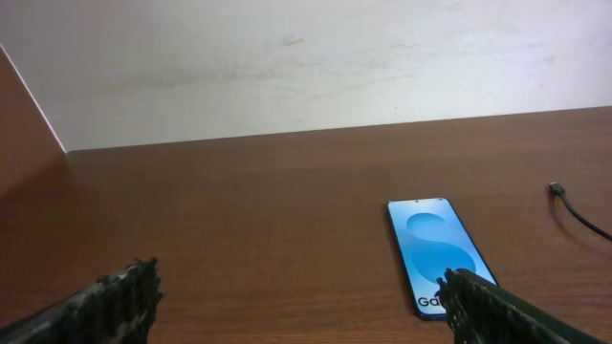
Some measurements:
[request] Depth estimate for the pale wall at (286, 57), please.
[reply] approx. 56.2 cm
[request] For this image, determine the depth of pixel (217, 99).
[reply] approx. 60.8 cm
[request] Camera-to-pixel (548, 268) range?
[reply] approx. 28.8 cm
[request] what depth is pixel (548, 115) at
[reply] approx. 57.5 cm
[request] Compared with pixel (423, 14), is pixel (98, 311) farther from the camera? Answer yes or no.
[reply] no
